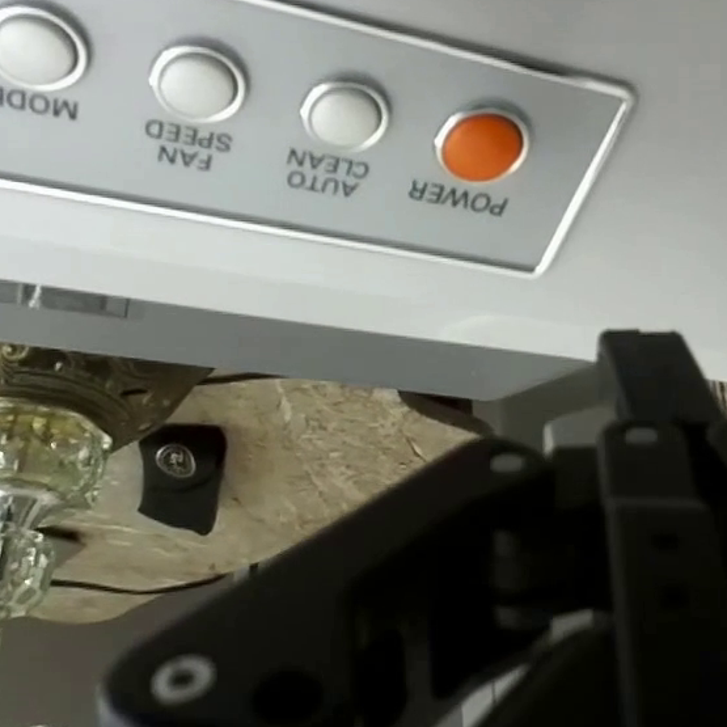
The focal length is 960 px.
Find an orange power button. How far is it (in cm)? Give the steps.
Position in the image: (482, 144)
Edges: (438, 154), (528, 136)
Apparent size = √((528 - 438)² + (154 - 136)²) = 92 px
Physical size ≈ 1.7 cm
Distance from the camera = focal length × physical size / apparent size = 960 × 1.7 / 92 = 17.7 cm
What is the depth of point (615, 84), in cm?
17.5
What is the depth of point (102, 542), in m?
0.98
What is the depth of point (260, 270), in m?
0.19
